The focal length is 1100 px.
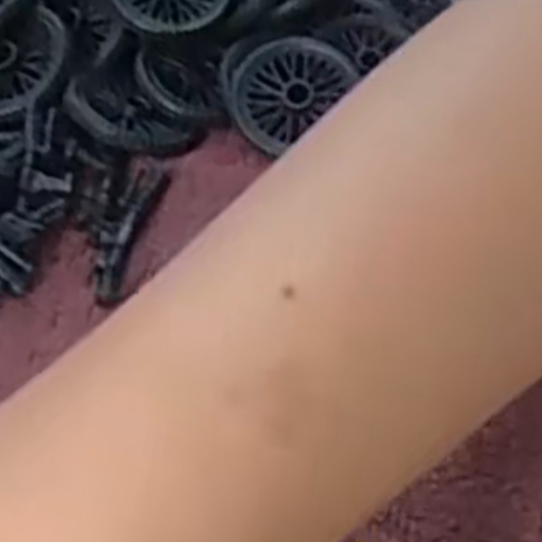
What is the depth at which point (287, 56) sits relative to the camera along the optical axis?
12.40 inches

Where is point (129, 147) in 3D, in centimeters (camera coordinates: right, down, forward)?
(-3.9, -3.4, 30.4)

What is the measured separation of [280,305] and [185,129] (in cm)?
18.6

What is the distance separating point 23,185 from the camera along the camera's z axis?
0.974 ft

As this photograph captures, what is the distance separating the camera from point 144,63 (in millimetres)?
324

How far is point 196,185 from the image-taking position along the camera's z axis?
30.6 cm

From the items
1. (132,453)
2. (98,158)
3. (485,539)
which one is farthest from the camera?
(98,158)

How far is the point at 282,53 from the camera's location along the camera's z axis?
1.034 ft

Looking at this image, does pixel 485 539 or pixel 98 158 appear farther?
pixel 98 158

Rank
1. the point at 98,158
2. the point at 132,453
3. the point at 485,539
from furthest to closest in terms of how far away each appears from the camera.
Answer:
the point at 98,158, the point at 485,539, the point at 132,453

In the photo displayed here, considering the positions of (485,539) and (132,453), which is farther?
(485,539)

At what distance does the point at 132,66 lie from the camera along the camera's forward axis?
12.79 inches

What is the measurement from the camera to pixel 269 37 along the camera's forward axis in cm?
33.1

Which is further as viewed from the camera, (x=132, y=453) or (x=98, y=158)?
(x=98, y=158)

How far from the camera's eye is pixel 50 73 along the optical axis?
0.318 m

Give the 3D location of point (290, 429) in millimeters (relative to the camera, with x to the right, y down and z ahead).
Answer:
(2, 18, 126)

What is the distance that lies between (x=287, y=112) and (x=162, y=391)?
0.195 metres

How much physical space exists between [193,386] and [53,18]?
22.3 cm

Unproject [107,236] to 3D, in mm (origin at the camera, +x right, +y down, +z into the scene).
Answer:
(-43, -9, 291)

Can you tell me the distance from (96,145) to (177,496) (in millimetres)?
201

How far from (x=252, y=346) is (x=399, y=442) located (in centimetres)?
3.2

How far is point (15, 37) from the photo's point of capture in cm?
31.9
